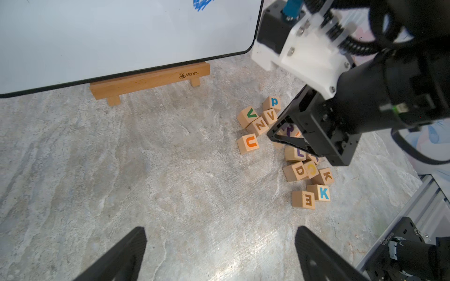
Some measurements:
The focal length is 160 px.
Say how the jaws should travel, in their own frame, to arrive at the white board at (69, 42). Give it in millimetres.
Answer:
left 189 millimeters, up 105 millimeters, forward 165 millimeters
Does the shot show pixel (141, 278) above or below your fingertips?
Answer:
below
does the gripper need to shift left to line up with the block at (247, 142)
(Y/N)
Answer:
N
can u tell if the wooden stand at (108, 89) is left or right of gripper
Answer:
left
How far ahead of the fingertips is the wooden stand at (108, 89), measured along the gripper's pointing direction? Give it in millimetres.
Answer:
181 millimeters
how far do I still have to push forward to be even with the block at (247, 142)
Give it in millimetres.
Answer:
209 millimeters
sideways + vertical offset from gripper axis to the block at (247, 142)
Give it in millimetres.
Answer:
right 50 millimeters, down 49 millimeters
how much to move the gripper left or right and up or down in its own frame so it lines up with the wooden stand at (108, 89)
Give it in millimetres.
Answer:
left 168 millimeters, up 50 millimeters
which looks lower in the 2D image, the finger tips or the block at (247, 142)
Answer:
the finger tips
